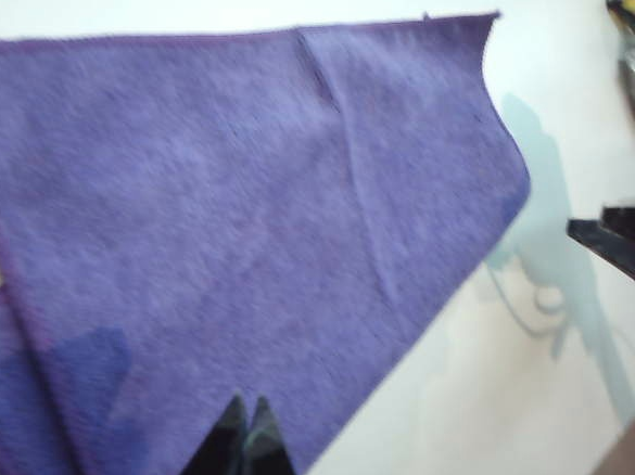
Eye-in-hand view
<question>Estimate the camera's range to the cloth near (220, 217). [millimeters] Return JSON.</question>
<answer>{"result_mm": 187}</answer>
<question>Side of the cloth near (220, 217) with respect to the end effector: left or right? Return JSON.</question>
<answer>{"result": "left"}</answer>
